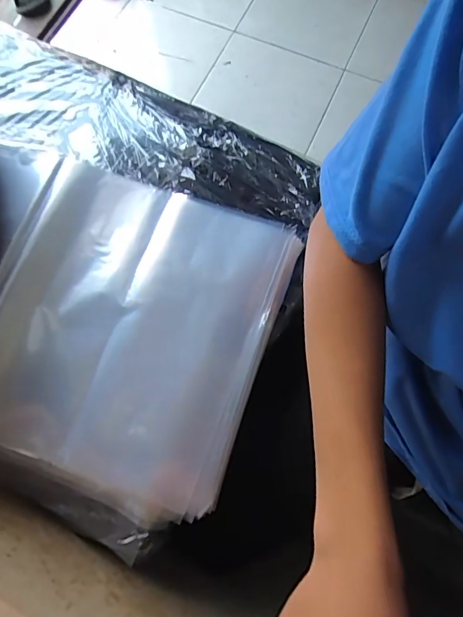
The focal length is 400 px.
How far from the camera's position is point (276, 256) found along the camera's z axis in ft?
1.470

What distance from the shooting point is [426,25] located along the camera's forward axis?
19.0 cm

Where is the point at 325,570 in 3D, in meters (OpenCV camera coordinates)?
(0.058, 0.151, 0.275)

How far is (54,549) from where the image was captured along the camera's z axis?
43.1 cm

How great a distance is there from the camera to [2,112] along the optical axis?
0.527 metres

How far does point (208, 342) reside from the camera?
0.448 metres

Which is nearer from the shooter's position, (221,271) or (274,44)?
(221,271)

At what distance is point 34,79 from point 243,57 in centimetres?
90.3

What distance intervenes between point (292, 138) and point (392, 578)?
1197 millimetres

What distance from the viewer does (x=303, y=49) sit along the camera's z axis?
119.5cm

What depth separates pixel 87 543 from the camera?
0.457 m

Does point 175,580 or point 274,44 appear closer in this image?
point 175,580

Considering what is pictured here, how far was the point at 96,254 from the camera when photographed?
458 mm

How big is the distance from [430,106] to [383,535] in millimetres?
254

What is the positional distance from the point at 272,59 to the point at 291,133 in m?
0.263

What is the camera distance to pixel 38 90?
20.92 inches

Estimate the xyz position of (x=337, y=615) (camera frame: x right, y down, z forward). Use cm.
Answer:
(6.1, 16.5, 25.9)

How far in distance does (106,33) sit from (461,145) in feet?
4.665

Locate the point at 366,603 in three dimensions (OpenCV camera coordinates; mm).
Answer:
(77, 158, 257)

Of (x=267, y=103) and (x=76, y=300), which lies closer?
(x=76, y=300)

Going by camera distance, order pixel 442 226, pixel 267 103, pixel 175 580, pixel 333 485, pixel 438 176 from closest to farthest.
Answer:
pixel 438 176 < pixel 442 226 < pixel 333 485 < pixel 175 580 < pixel 267 103

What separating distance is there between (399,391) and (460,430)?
0.186ft

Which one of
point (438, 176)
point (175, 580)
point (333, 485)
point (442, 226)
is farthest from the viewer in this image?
point (175, 580)
